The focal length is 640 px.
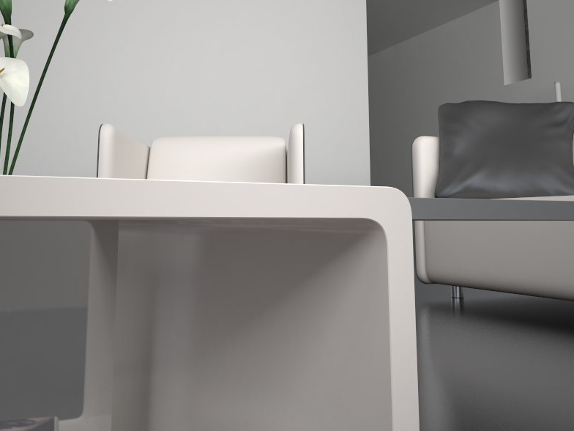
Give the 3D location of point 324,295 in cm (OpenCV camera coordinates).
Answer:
(2, 4, 37)

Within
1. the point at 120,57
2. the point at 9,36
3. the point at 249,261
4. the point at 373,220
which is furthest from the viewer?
the point at 120,57

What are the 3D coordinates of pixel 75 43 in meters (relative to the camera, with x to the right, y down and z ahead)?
(-1.39, -1.11, 4.06)

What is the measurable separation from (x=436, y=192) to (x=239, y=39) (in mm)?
2446

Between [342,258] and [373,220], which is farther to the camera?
[342,258]

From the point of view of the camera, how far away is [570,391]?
4.05 feet

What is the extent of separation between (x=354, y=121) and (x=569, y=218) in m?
4.49

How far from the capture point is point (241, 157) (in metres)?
2.94

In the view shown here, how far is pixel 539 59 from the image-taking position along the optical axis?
525 cm

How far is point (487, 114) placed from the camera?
2712mm

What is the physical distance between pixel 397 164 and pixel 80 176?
3.94m

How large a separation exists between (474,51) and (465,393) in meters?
5.27

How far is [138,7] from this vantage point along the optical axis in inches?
167

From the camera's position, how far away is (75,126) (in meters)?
4.07

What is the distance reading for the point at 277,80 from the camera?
4678mm

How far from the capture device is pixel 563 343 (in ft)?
5.58

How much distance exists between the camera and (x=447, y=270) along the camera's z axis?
2.56 meters

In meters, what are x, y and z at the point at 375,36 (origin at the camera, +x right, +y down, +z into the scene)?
(0.96, -1.91, 6.74)

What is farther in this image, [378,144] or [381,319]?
[378,144]

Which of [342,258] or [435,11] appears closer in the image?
[342,258]

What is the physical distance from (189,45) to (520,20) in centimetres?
316

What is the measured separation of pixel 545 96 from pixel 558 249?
3.51 meters

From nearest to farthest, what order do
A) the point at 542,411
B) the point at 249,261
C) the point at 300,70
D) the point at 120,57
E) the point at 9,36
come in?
1. the point at 249,261
2. the point at 542,411
3. the point at 9,36
4. the point at 120,57
5. the point at 300,70
